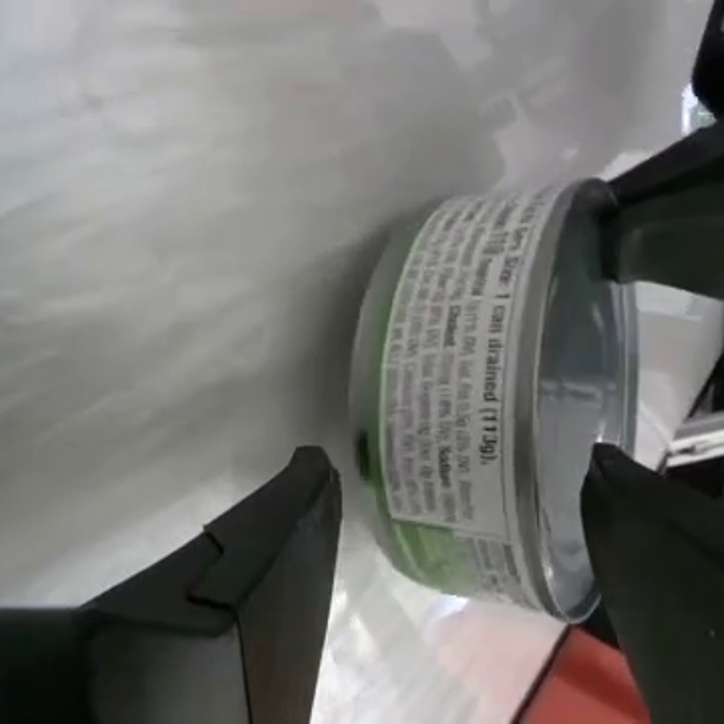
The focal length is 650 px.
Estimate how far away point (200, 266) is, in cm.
10.1
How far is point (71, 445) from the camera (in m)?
0.090
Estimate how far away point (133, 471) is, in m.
0.099
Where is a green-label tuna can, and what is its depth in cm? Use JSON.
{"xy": [497, 338], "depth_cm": 10.7}
